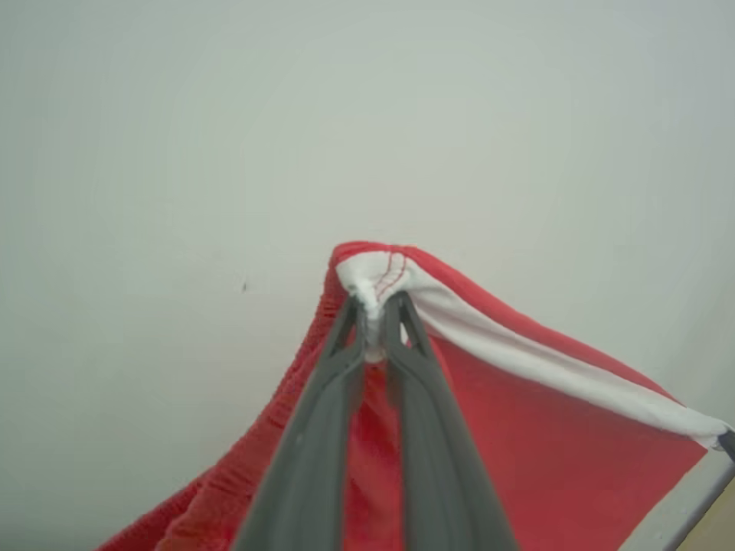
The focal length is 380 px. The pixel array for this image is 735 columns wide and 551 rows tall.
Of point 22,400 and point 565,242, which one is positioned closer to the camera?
point 22,400

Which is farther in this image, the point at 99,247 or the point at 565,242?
the point at 565,242

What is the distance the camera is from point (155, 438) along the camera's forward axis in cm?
36.5

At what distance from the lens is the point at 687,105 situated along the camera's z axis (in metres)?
0.492

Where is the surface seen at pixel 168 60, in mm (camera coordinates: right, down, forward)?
(-165, -179, 312)

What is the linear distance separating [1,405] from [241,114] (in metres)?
0.330

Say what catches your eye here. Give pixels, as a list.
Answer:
- white band [543,367]

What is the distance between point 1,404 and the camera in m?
0.306

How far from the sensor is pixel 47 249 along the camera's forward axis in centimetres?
29.5

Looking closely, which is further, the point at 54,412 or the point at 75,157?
the point at 54,412

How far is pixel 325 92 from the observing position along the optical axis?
0.362m

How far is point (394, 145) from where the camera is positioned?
39.2 centimetres

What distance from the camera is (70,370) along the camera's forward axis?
32.1 cm

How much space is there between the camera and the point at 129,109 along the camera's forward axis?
0.294 m

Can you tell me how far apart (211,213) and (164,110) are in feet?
0.291

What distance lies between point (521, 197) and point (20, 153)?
49.4 centimetres

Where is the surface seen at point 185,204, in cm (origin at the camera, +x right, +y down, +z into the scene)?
(-15.8, -6.2, 32.6)

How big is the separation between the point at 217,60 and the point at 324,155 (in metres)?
0.122
